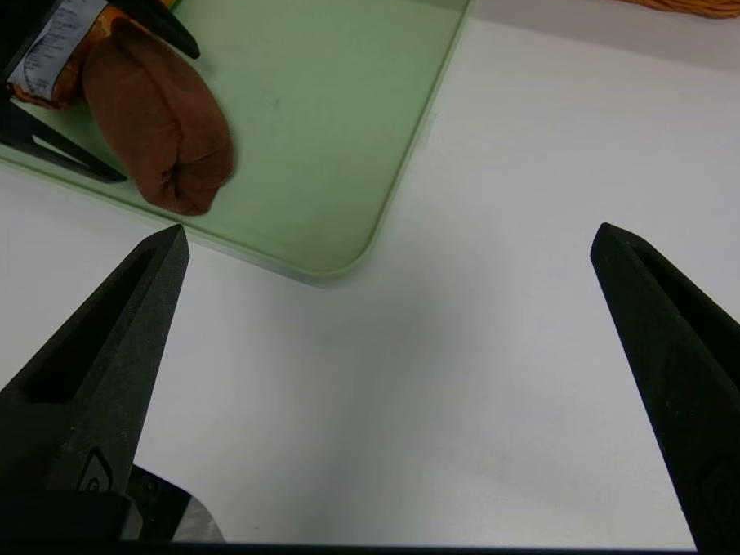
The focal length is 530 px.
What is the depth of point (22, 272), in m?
0.37
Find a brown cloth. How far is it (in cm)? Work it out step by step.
Pixel: (151, 100)
Opposite edges: (108, 38), (213, 200)
Size in pixels = √((213 - 108)² + (200 - 38)²) = 193 px
True size ≈ 12.3 cm
Distance = focal length × true size / size in pixels = 530 × 12.3 / 193 = 33.8 cm
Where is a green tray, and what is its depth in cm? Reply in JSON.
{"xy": [328, 38], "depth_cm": 39.0}
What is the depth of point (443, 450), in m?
0.30
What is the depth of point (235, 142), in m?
0.37
